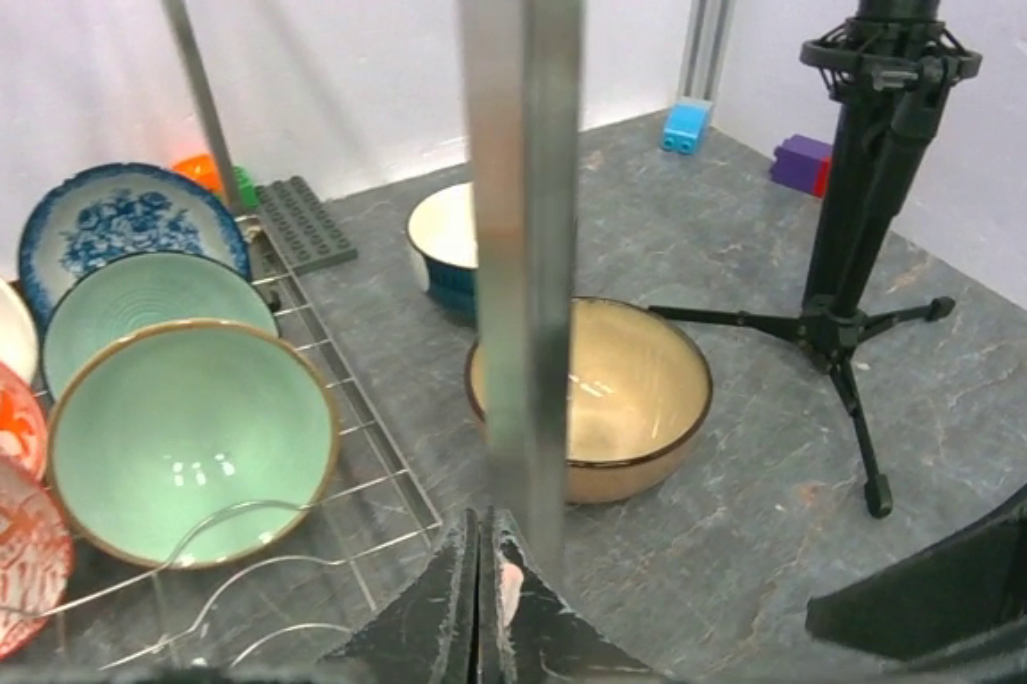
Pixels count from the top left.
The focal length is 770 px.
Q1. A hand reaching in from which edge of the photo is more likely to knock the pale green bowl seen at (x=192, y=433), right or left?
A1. left

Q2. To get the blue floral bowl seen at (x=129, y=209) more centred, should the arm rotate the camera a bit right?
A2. no

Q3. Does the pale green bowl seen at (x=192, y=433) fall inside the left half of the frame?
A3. yes

